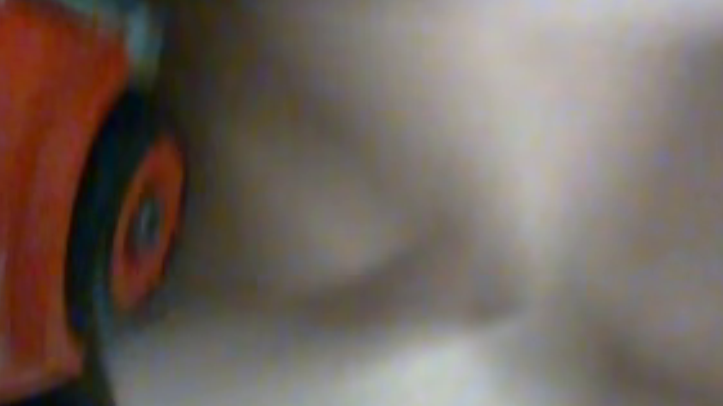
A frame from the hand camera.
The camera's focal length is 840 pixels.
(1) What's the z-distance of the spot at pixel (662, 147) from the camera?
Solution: 12.5 cm
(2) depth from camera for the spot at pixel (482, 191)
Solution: 12.8 cm
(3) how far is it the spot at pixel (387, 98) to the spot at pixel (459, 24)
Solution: 1.5 cm
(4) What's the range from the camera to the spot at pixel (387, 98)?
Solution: 12.8 cm
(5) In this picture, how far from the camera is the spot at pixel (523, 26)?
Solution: 12.4 cm
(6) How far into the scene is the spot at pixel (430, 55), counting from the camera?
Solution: 12.6 cm
